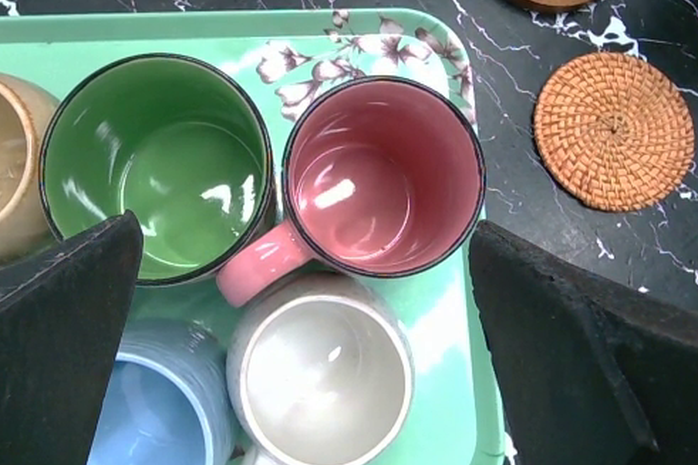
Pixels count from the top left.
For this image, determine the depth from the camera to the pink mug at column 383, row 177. 0.341 meters
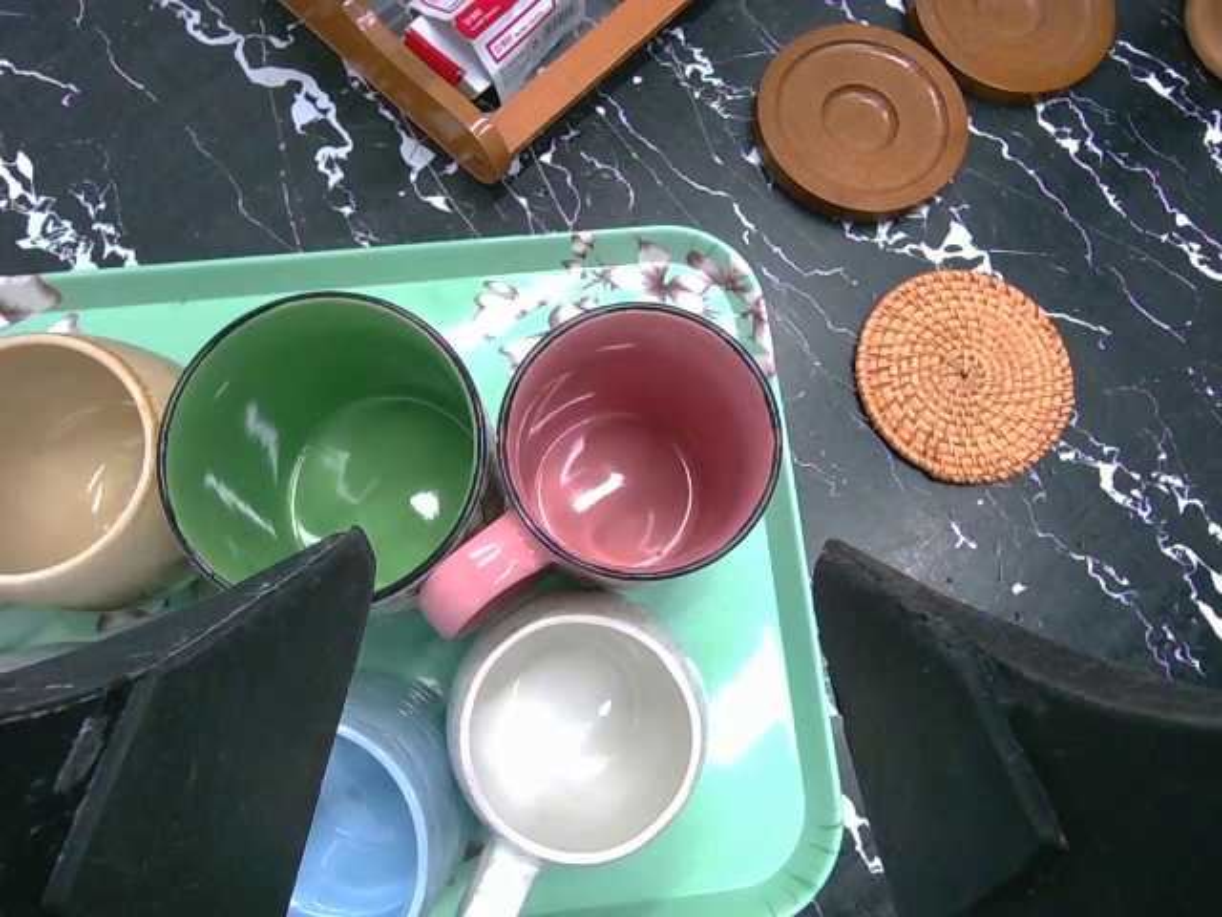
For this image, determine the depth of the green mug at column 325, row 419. 0.321 meters
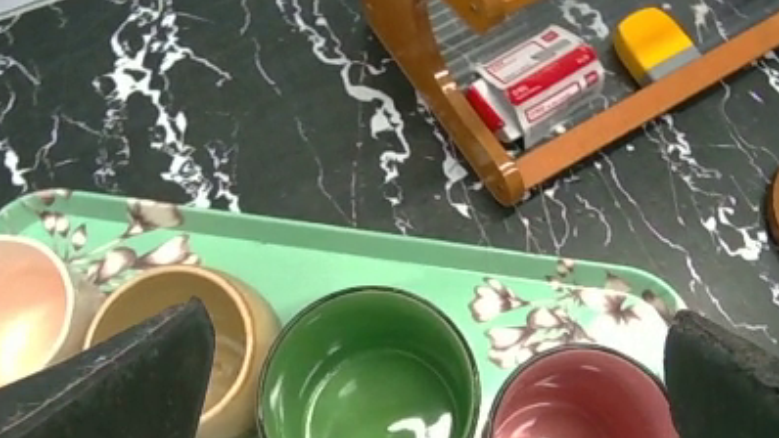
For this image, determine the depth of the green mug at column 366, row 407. 0.439 meters
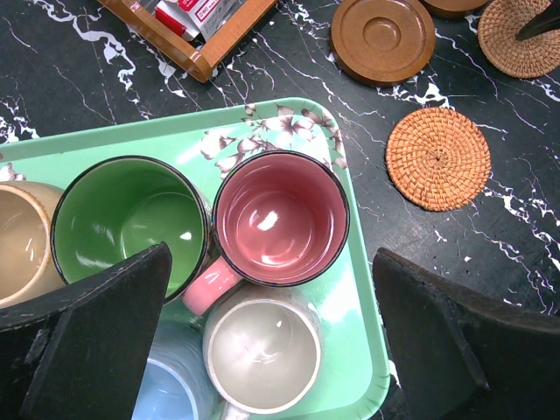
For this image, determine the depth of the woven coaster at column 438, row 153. 0.344 meters
